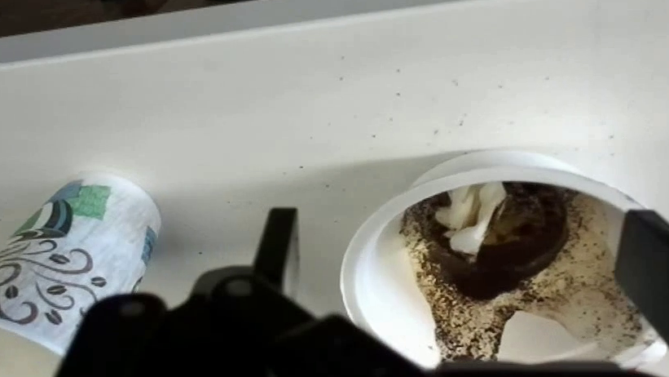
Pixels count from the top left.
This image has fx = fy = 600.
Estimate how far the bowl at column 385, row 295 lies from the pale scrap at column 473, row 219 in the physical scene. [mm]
84 mm or so.
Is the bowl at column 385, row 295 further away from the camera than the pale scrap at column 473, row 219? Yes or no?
yes
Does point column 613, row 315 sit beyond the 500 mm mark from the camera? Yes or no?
no
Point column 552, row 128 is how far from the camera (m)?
Looks like 0.284 m.
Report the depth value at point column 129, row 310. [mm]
Around 106 mm.
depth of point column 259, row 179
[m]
I'd estimate 0.330 m.
